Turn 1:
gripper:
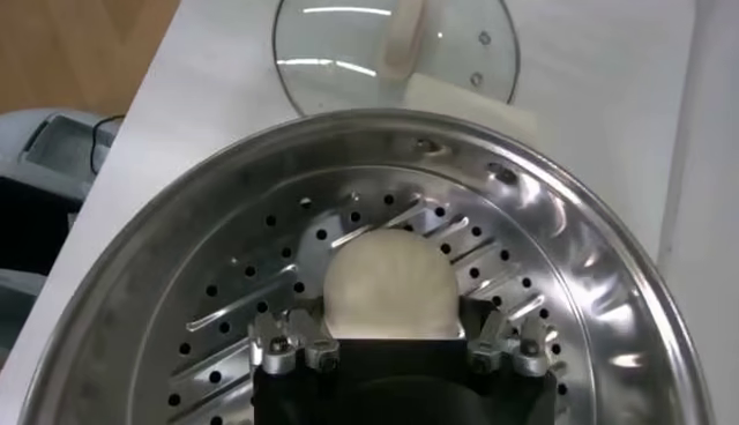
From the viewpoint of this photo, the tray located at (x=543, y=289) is 24.4 cm away.
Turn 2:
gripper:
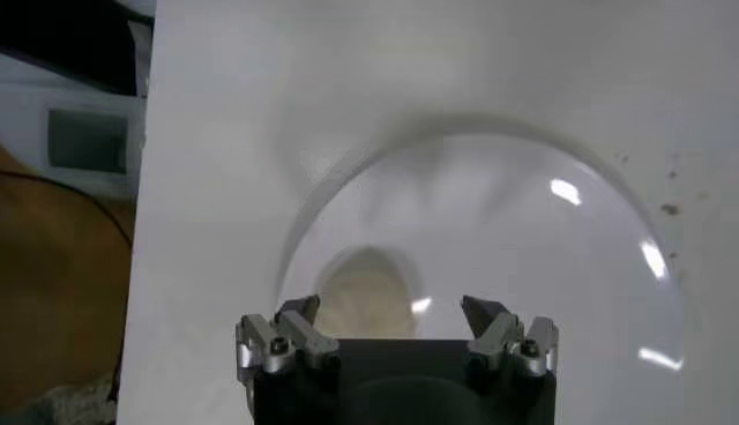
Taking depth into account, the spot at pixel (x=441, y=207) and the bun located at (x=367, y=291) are 9.0 cm apart.
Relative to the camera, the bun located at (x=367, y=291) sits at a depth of 30.5 cm.
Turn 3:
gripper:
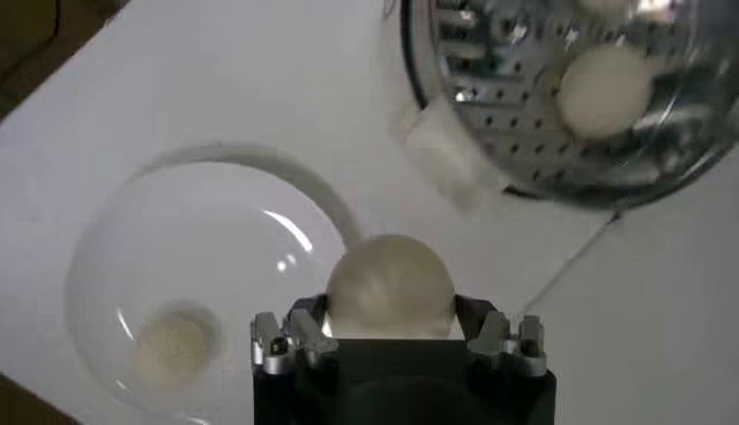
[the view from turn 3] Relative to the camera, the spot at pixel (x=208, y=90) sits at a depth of 42.0 cm.
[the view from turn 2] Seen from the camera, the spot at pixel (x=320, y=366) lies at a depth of 15.0 cm.
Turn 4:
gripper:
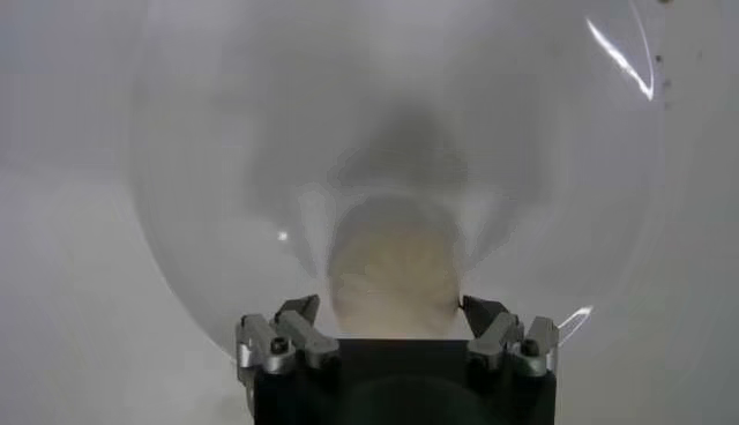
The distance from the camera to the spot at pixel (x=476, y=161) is 24.7 cm.
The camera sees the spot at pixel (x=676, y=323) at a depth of 27.8 cm.
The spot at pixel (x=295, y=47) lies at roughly 22.5 cm from the camera.
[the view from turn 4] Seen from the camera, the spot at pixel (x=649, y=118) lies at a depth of 24.8 cm.
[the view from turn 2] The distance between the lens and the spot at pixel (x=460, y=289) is 31.0 cm.
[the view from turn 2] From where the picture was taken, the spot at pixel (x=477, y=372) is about 14.8 cm away.
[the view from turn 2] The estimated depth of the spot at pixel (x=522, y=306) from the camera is 31.1 cm.
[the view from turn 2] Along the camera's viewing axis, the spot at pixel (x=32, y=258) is 95.1 cm out.
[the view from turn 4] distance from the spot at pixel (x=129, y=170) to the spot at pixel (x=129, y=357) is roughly 12.3 cm
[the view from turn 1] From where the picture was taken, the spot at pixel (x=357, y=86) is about 42.0 cm away.
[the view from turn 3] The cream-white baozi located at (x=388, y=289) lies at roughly 22.2 cm from the camera.
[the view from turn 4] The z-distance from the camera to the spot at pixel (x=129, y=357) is 24.7 cm.
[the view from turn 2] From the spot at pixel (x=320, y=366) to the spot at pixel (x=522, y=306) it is 21.6 cm.
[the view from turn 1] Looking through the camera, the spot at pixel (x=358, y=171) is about 24.6 cm away.
